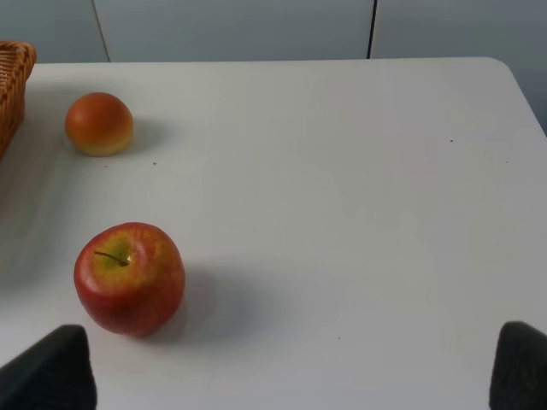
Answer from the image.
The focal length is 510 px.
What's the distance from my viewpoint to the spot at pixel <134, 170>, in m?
0.527m
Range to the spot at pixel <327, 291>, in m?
0.424m
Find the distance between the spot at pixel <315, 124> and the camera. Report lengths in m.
0.572m
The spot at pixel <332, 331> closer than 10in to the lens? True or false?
False
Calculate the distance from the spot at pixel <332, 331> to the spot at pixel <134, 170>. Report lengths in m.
0.264m
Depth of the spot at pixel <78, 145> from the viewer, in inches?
20.8in
